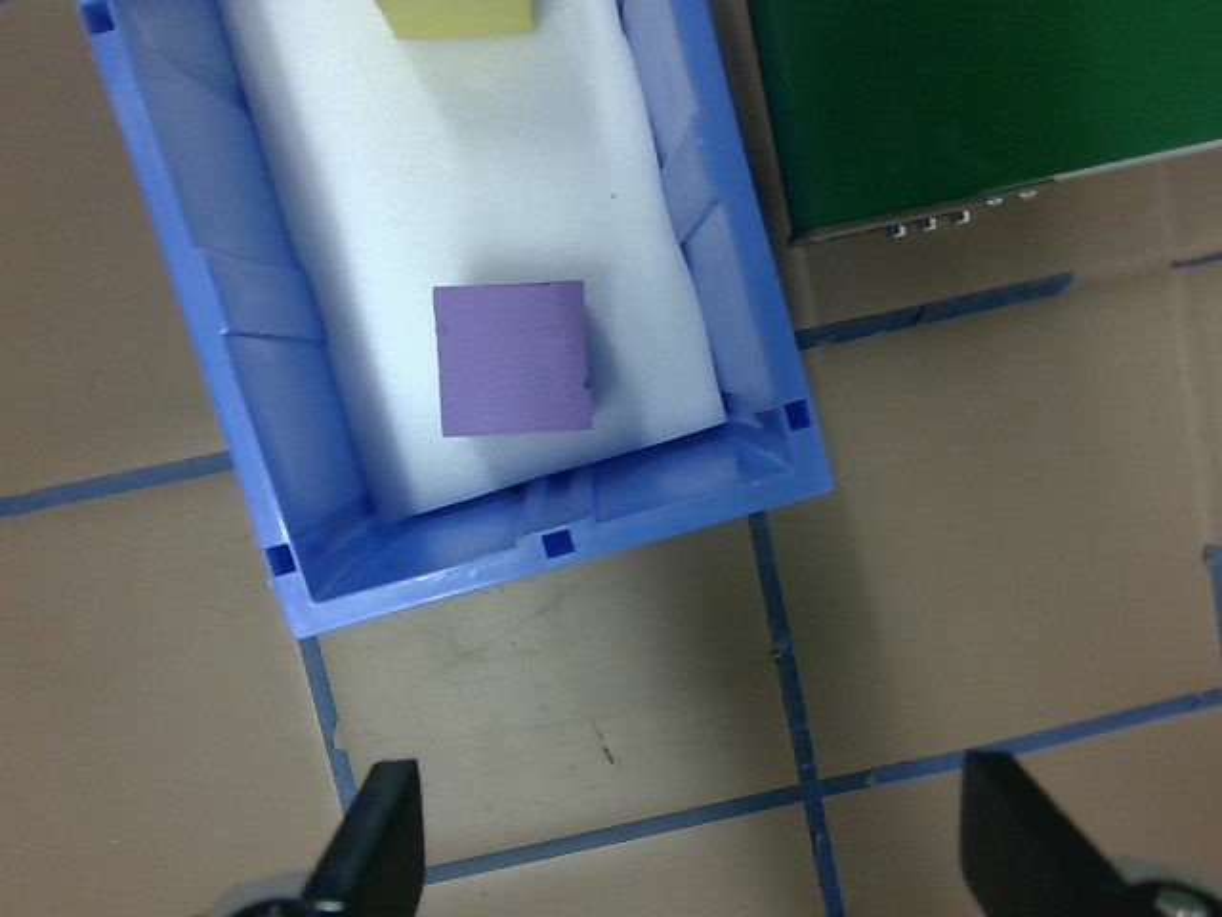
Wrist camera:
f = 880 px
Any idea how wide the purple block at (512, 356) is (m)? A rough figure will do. Maybe 0.06m.
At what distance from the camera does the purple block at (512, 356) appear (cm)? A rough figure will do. That's 35cm.
